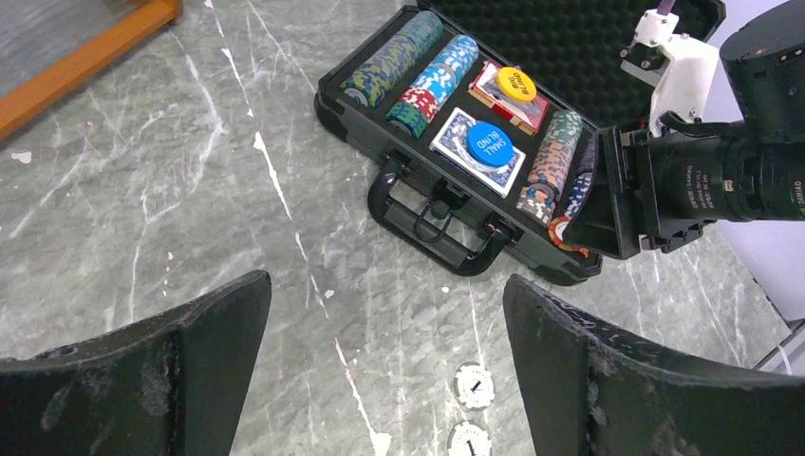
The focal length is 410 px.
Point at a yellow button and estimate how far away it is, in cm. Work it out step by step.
Position in the image: (517, 85)
Edges: (498, 71), (533, 98)
Size in the image = √((533 - 498)² + (98 - 71)²) = 44 px
Real size ≈ 5.0 cm
Depth = focal length · real size / size in the image = 410 · 5.0 / 44 = 46.6 cm
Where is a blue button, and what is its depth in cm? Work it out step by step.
Position in the image: (488, 144)
Edges: (467, 131), (510, 159)
Size in the image = √((510 - 467)² + (159 - 131)²) = 51 px
Real size ≈ 5.0 cm
Depth = focal length · real size / size in the image = 410 · 5.0 / 51 = 40.2 cm
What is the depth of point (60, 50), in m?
0.364
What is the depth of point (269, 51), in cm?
45.2
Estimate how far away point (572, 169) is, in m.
0.460
